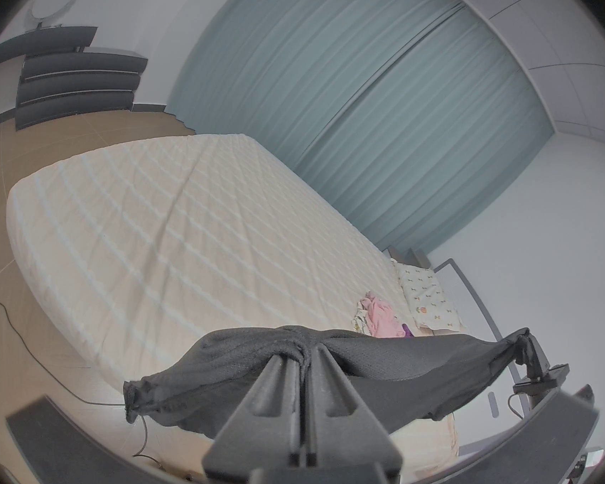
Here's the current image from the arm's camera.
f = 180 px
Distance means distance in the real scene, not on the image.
- distance between the point at column 393, row 184 and the point at column 250, row 122: 145 centimeters
- depth to the point at column 393, row 184: 156 centimeters
- lens-to-point at column 159, row 301 distance: 29 centimeters
